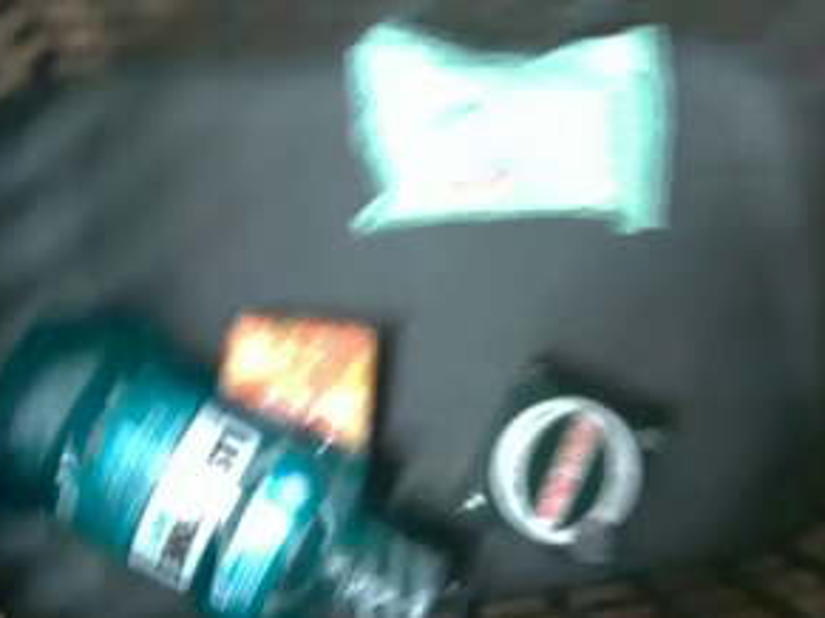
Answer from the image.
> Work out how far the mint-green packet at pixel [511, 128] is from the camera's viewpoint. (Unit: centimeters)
The z-distance from the camera to the mint-green packet at pixel [511, 128] is 38.6 cm.
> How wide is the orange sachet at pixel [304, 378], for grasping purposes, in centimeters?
The estimated width of the orange sachet at pixel [304, 378] is 5.9 cm.
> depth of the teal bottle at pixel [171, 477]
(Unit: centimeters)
Seen from the camera, the teal bottle at pixel [171, 477] lies at a depth of 31.7 cm.
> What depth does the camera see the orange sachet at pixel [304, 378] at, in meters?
The orange sachet at pixel [304, 378] is at a depth of 0.346 m.
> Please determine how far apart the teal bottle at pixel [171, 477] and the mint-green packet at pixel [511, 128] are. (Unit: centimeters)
The direct distance between the teal bottle at pixel [171, 477] and the mint-green packet at pixel [511, 128] works out to 18.9 cm.
